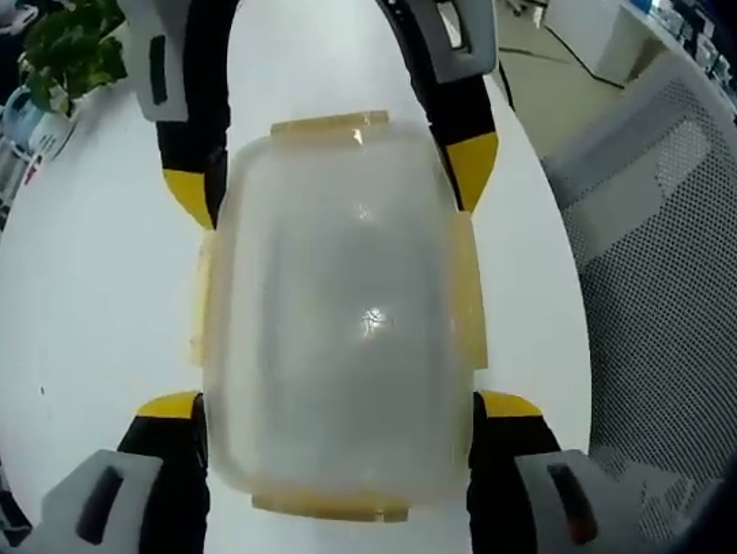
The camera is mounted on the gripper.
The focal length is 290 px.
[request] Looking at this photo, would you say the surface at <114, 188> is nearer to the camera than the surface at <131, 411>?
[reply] No.
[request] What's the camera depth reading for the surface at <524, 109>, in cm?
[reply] 115 centimeters.
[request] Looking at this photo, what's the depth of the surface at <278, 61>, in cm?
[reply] 26 centimeters.
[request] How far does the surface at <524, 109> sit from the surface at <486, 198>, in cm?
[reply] 145 centimeters.
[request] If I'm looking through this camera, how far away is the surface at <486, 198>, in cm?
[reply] 19 centimeters.
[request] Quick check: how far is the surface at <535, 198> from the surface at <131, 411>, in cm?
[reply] 37 centimeters.
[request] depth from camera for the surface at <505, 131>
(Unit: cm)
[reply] 21 centimeters.
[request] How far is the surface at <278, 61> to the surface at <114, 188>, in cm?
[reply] 25 centimeters.
